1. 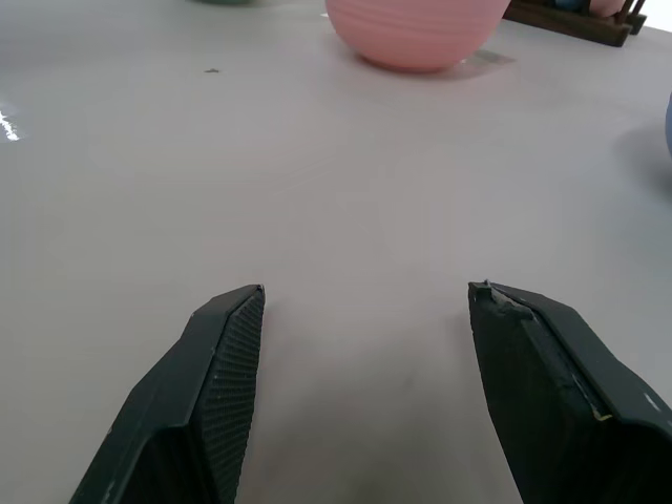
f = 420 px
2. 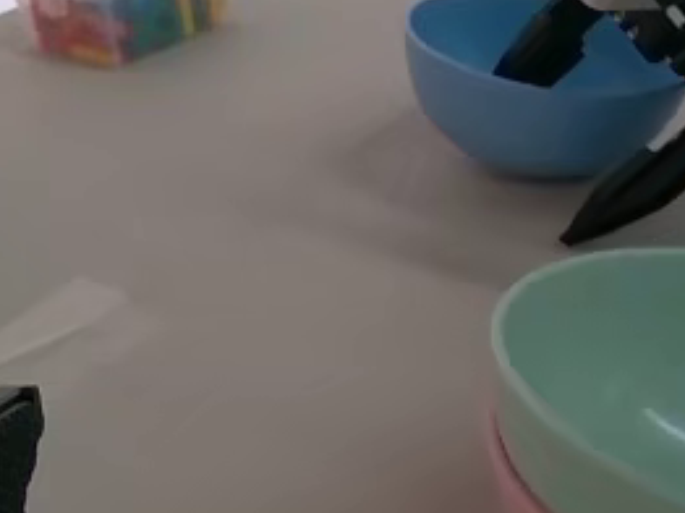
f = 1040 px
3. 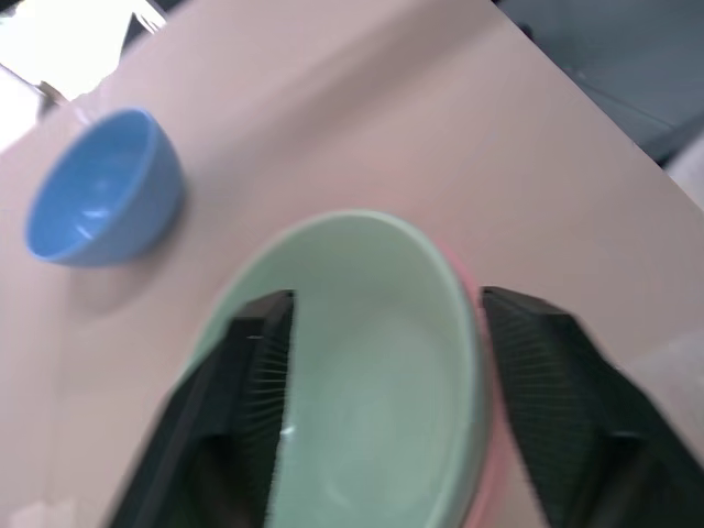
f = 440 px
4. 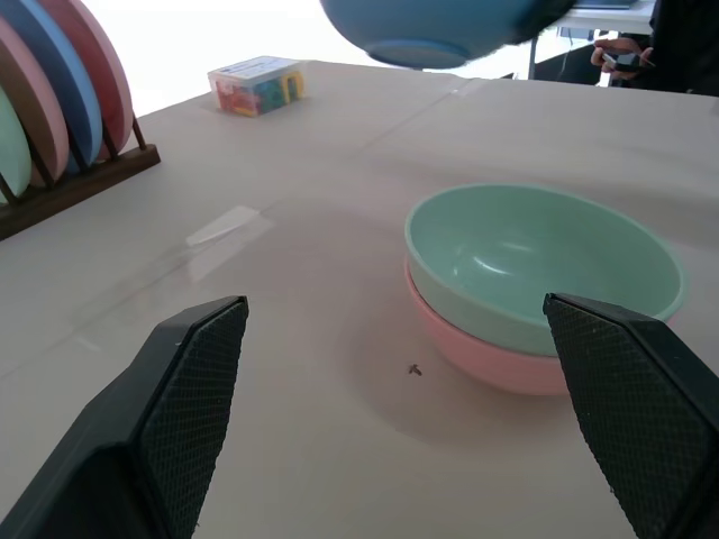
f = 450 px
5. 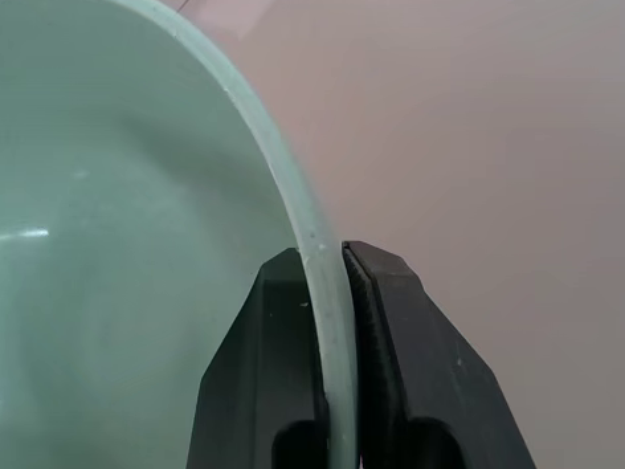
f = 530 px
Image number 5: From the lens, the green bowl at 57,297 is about 5 in away.
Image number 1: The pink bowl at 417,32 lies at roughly 10 in from the camera.
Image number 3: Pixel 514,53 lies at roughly 10 in from the camera.
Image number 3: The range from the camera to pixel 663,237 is 7 in.
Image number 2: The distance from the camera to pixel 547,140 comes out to 17 in.
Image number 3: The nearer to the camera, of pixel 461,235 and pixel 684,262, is pixel 684,262.
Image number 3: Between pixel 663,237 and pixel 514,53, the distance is 5 in.
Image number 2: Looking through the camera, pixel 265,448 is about 13 in away.
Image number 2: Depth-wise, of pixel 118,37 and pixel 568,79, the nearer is pixel 568,79.
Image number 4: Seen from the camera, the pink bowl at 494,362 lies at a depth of 8 in.
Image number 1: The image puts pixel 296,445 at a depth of 3 in.
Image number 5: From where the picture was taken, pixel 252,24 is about 7 in away.
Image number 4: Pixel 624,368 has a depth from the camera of 3 in.
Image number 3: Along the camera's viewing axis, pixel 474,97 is 10 in out.
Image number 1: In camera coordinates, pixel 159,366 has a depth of 3 in.
